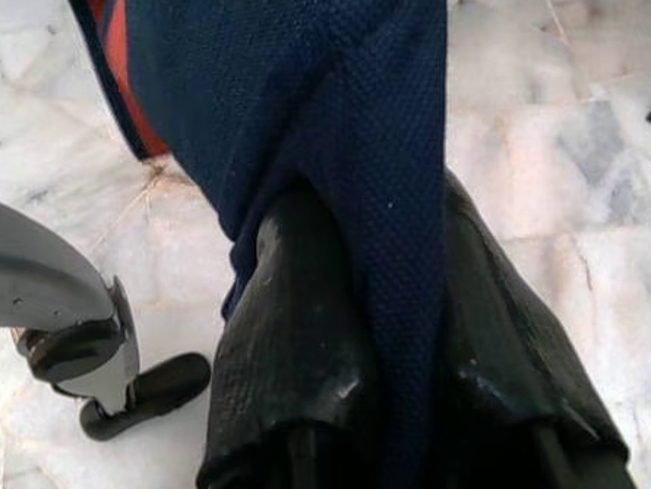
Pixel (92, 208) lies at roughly 958 mm from the camera.
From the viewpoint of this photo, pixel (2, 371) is 861 mm away.
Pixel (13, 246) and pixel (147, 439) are 511 mm apart.
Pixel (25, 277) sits 382 mm from the camera.
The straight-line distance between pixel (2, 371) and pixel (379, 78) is 958 mm.
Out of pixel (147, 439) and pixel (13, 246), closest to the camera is pixel (13, 246).
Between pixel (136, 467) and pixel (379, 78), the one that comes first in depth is pixel (379, 78).
